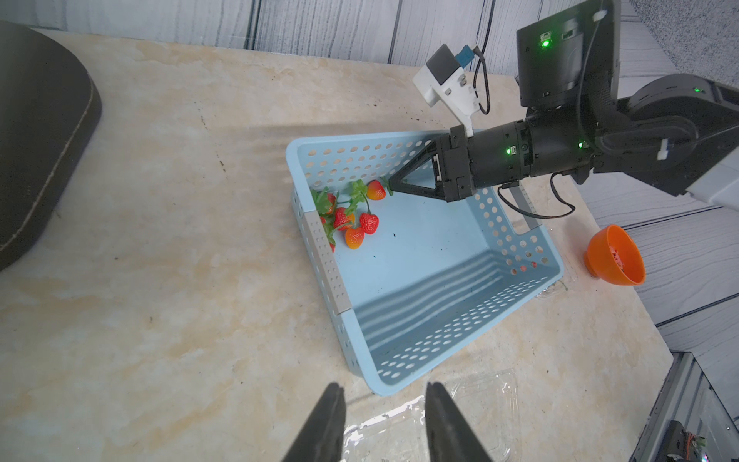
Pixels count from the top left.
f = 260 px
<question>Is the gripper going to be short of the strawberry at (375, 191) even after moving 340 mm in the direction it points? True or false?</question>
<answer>false</answer>
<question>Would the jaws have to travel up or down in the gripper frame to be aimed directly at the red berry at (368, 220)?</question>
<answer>down</answer>
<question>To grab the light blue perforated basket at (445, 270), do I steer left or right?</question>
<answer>right</answer>
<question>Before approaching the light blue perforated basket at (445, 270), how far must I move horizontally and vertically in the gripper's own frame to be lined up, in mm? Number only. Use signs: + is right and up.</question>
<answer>93, -101</answer>
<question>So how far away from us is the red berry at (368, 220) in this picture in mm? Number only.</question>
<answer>293</answer>
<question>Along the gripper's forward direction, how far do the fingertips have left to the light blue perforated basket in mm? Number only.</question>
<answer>228</answer>
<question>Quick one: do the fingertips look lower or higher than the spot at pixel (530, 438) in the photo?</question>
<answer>higher</answer>
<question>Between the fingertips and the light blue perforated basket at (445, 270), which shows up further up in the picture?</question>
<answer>the light blue perforated basket at (445, 270)</answer>
